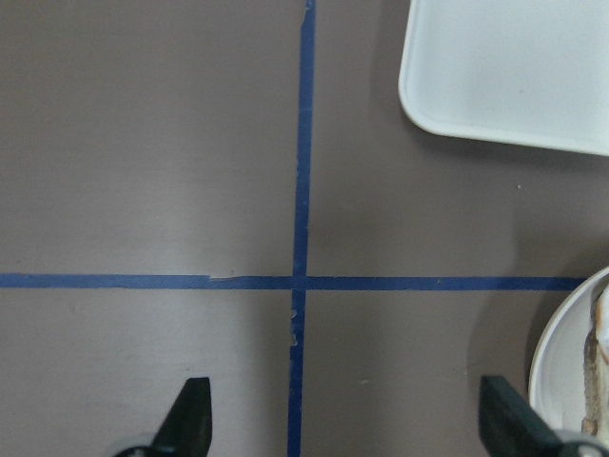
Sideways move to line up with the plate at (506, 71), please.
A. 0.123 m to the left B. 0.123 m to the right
B
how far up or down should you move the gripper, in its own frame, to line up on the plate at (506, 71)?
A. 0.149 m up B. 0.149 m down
A
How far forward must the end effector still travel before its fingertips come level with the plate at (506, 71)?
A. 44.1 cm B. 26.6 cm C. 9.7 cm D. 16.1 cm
D
